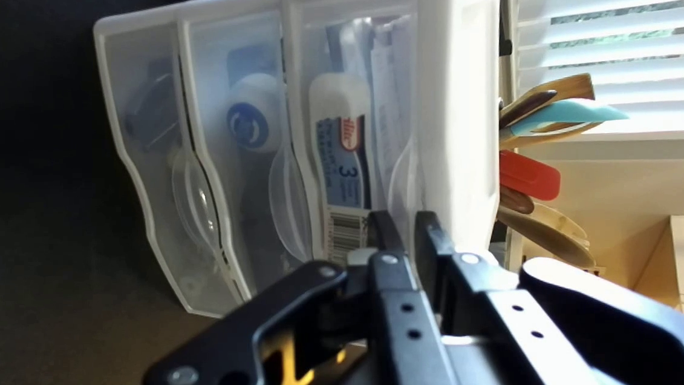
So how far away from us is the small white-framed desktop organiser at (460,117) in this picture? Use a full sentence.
In this image, the depth of the small white-framed desktop organiser at (460,117) is roughly 17.3 cm.
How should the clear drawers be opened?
Pull gently by the curved front lip
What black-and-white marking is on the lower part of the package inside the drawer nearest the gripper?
A barcode of parallel stripes
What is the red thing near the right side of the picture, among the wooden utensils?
It looks like the head of a red kitchen utensil, such as a spatula.
